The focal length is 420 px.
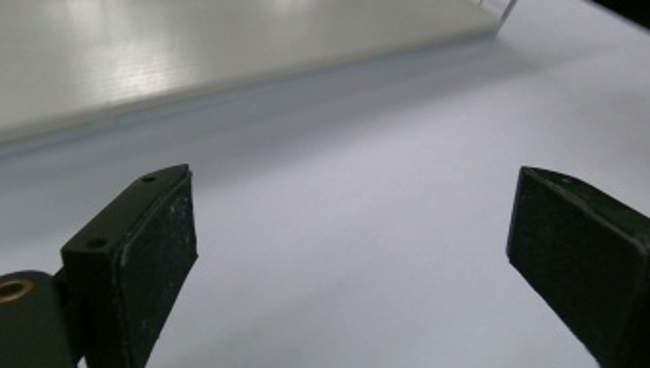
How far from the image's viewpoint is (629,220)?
0.249 ft

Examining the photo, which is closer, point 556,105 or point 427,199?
point 427,199

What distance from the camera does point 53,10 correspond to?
0.757ft

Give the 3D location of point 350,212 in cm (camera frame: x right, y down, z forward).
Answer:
(1.2, 1.4, 20.3)

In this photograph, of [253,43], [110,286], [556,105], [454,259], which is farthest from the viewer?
[556,105]

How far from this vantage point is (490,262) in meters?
0.202

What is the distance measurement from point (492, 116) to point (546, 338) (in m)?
0.157

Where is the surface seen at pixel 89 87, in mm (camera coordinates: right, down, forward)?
(-114, -47, 197)

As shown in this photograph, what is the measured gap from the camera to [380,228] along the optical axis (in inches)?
7.93

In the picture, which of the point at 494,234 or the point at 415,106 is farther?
the point at 415,106

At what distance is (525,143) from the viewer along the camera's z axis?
27.7 cm

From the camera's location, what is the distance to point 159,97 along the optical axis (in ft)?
0.678

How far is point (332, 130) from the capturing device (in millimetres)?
241

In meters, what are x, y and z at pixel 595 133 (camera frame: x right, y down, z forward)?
(0.193, -0.036, 0.304)

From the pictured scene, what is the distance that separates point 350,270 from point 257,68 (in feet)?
0.424

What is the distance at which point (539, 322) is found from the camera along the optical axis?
18.5 centimetres

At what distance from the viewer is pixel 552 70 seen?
356 millimetres

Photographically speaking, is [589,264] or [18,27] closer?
[589,264]

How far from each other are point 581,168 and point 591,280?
0.226 meters

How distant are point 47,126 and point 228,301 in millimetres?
113

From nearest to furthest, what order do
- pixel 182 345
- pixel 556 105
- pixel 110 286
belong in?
pixel 110 286 < pixel 182 345 < pixel 556 105

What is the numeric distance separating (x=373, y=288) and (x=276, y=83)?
13.7cm

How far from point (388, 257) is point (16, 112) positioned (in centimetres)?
17.6
